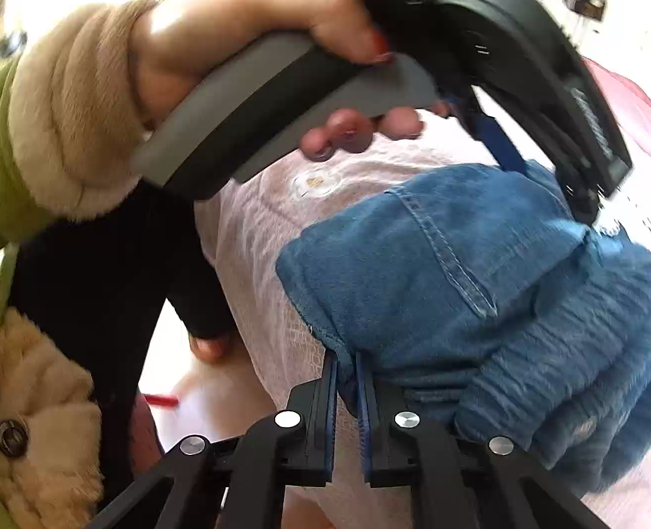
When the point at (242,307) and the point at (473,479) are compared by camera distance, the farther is the point at (242,307).
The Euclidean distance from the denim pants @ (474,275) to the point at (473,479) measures 7.0 cm.
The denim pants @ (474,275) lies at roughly 10.2 cm from the camera.
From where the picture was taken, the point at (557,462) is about 7.8 cm away.
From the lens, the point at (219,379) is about 57.5 cm away.
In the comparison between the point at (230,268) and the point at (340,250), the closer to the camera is the point at (340,250).
